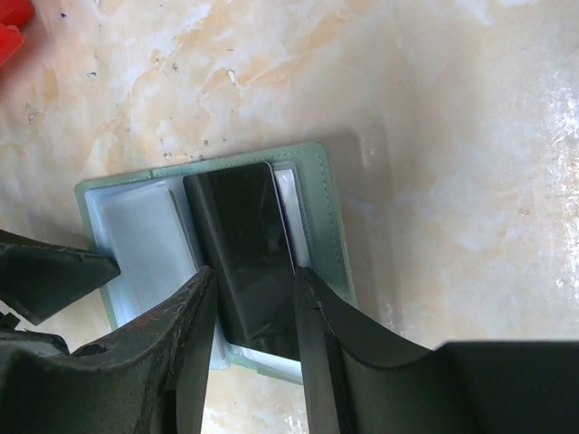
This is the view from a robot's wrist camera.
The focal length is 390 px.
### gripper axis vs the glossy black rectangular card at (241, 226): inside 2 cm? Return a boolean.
true

